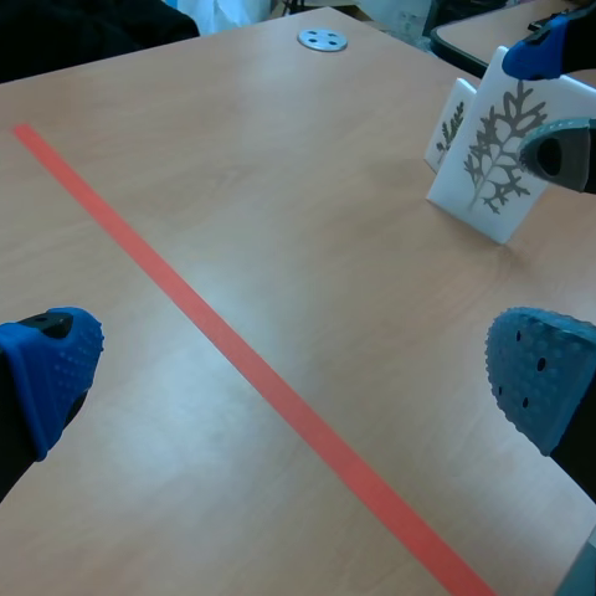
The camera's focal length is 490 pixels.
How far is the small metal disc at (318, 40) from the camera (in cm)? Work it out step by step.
Physical span ≈ 7.0 cm
Edge pixels: (298, 40), (347, 40)
Span in the image = 347 - 298 = 49 px
Depth = focal length * physical span / span in the image = 490 * 7.0 / 49 = 70.0 cm
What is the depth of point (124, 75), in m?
0.544
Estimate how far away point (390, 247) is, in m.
0.420
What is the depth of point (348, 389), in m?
0.332
